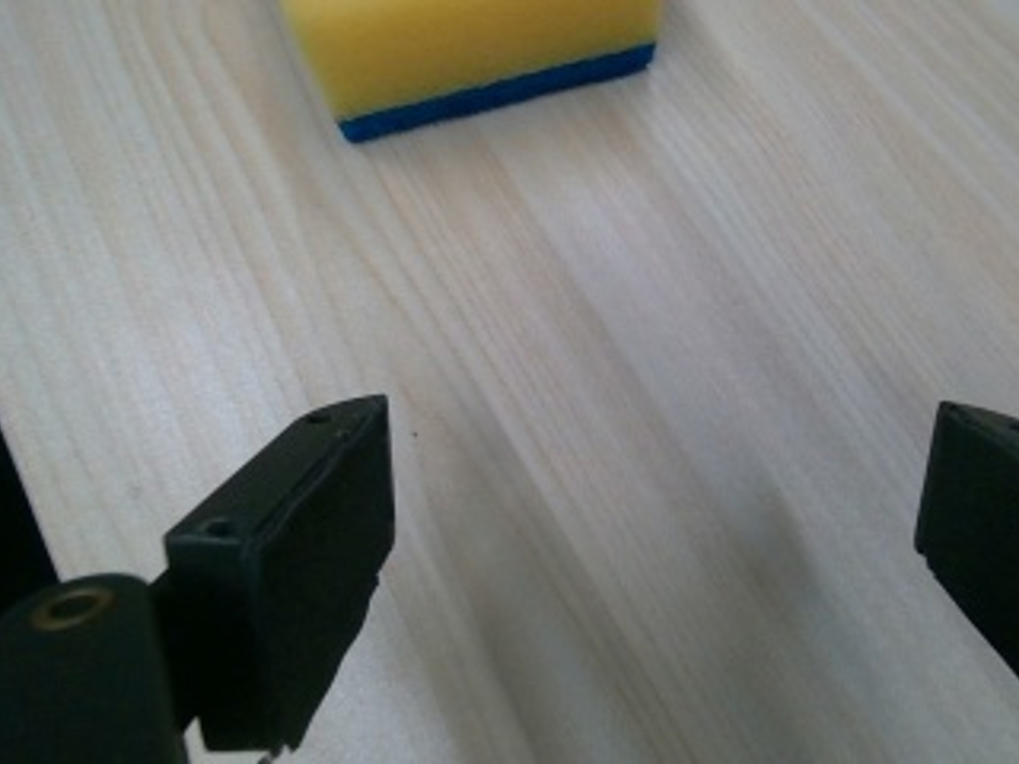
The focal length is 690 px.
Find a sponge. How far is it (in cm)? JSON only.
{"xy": [418, 62], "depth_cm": 12.9}
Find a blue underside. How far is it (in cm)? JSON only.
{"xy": [616, 65], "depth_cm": 14.9}
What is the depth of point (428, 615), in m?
0.122
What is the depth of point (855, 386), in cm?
13.5
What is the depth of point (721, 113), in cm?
15.1
